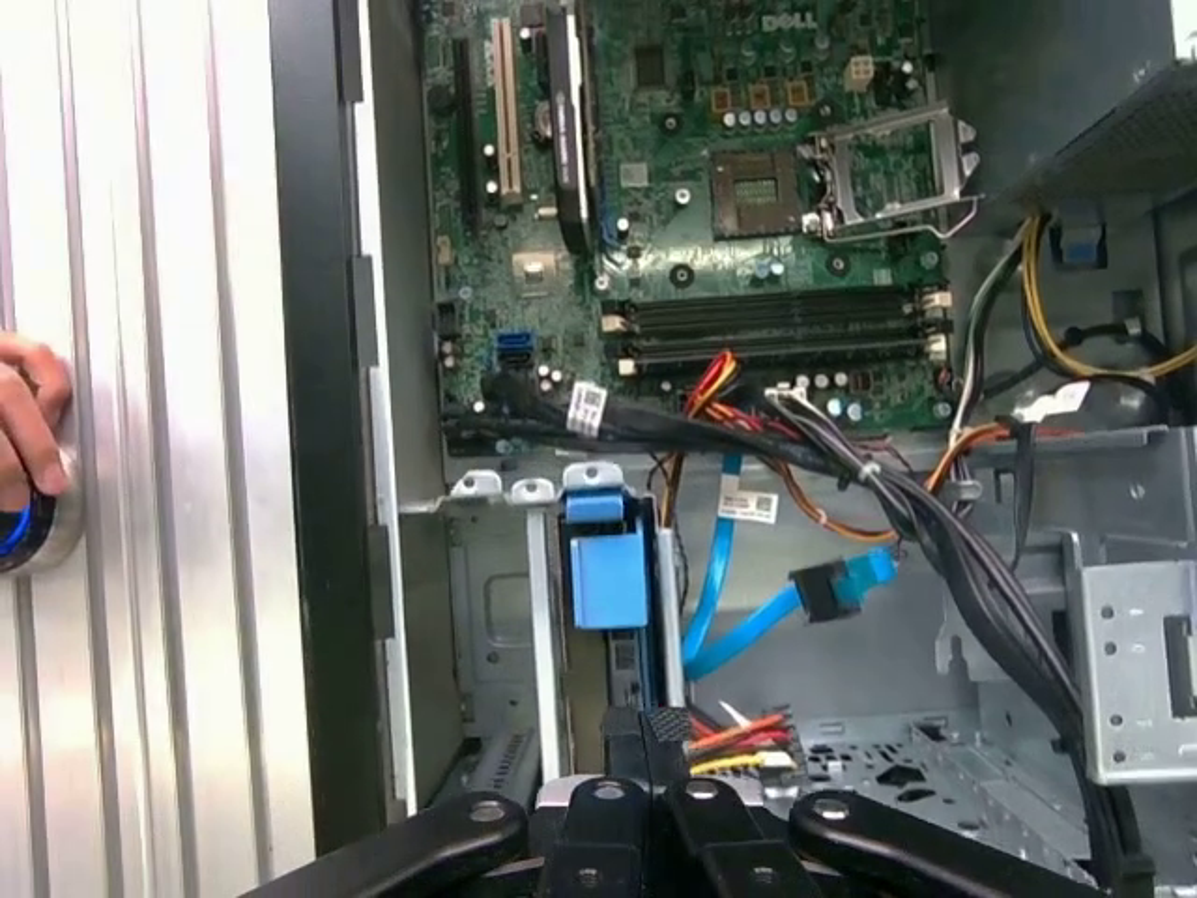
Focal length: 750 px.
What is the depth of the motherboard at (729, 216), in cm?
35.2
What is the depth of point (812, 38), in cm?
35.7
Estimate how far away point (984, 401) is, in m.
0.356
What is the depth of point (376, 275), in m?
0.210
